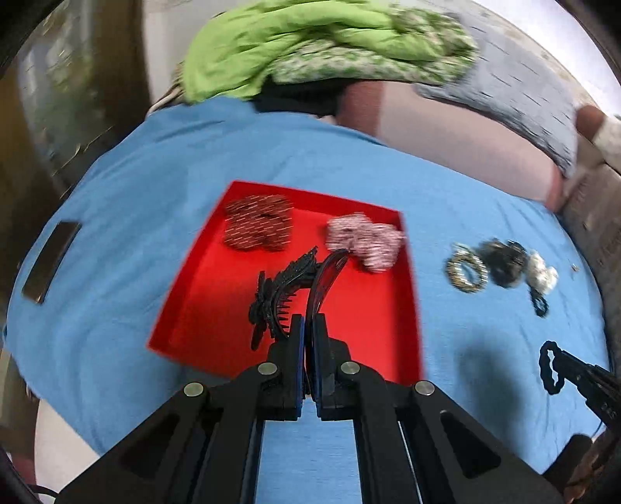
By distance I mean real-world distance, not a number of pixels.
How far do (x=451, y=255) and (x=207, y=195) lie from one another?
377 mm

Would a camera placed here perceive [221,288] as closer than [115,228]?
Yes

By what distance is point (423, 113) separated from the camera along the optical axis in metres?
0.47

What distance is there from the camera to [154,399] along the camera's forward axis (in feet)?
0.52

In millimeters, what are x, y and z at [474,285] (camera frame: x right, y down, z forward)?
(236, 37, 280)

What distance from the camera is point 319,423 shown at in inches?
6.74

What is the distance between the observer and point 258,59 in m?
0.44

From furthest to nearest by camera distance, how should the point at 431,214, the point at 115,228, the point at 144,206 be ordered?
the point at 431,214, the point at 144,206, the point at 115,228

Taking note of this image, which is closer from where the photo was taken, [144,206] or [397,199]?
[144,206]

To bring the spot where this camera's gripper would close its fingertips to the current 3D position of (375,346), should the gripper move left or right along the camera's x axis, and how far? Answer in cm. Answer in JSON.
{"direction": "right", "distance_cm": 6.6}

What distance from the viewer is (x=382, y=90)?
1.532 ft

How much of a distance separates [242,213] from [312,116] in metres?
0.44

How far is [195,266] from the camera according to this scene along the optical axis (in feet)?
0.78

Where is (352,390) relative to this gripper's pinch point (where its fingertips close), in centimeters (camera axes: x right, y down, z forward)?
(1.5, 0.8, -6.2)

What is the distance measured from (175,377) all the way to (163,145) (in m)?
0.46

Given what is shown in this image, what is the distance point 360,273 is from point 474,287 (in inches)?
6.96

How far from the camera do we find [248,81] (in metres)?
0.49

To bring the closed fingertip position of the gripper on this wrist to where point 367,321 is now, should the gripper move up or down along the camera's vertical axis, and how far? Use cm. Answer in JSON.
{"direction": "down", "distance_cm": 2.9}

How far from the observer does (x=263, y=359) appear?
0.20 m

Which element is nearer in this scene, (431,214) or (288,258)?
(288,258)

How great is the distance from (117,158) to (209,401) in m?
0.56

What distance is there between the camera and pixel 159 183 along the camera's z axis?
330 mm

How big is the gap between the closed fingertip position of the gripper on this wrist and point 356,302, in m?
0.13

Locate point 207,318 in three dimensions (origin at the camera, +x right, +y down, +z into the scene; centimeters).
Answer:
(-10.0, 5.9, 21.5)

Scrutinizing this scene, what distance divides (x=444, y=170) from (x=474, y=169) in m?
0.13

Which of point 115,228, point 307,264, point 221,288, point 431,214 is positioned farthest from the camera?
point 431,214

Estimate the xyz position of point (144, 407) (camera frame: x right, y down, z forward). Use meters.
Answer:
(-0.152, 0.138, 0.149)
